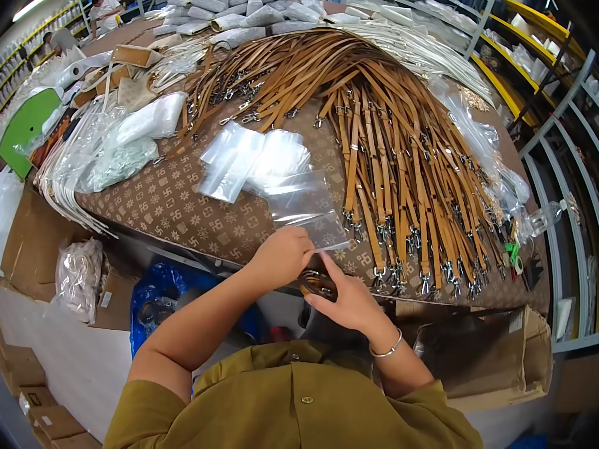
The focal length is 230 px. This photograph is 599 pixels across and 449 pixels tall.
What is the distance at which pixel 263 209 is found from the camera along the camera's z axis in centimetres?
43.5

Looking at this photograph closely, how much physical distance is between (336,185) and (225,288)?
0.302 metres

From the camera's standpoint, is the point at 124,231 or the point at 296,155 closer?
the point at 296,155

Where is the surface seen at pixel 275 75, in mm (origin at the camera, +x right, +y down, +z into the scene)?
(-66, -433, 566)

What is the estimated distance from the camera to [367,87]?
1.878 ft

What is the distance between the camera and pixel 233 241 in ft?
1.345

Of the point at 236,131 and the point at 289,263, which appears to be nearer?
the point at 289,263

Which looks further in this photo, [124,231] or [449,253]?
[124,231]

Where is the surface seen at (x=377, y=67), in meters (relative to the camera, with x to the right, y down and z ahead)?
(0.224, -0.450, 0.522)

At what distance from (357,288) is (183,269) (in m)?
0.896

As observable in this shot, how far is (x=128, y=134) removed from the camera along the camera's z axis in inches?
16.56

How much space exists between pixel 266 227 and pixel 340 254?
14.3 centimetres

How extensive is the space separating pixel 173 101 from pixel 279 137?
33.8cm

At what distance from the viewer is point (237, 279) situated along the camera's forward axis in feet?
0.993

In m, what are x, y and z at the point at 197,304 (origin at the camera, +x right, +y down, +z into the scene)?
(-0.139, 0.109, 0.280)

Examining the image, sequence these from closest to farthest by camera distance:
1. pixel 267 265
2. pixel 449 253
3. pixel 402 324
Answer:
1. pixel 267 265
2. pixel 449 253
3. pixel 402 324

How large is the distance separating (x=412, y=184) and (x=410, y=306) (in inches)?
23.60

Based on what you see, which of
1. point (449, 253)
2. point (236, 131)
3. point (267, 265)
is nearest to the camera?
point (267, 265)

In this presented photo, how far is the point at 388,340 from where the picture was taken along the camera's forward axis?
0.294 metres

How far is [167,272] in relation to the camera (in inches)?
36.58

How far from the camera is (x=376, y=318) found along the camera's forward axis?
304mm

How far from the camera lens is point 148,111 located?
42.5cm

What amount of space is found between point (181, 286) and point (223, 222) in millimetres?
654
